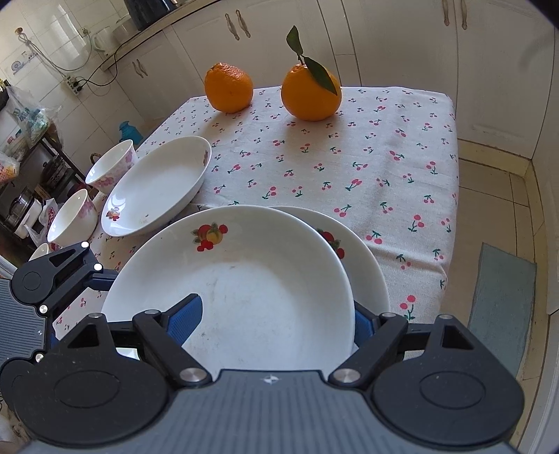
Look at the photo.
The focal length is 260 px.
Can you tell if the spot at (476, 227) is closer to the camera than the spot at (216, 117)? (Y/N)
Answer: N
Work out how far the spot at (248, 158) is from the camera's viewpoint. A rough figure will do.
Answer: 319 millimetres or so.
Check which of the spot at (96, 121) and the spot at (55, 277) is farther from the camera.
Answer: The spot at (96, 121) is deeper.
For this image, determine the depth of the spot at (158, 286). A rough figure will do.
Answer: Around 179 millimetres.
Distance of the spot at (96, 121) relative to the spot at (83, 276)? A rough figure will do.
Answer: They're about 1911 millimetres apart.
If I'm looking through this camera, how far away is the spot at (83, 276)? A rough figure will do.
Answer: Estimated at 167 millimetres.
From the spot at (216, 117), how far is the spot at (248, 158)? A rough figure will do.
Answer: roughly 176 millimetres
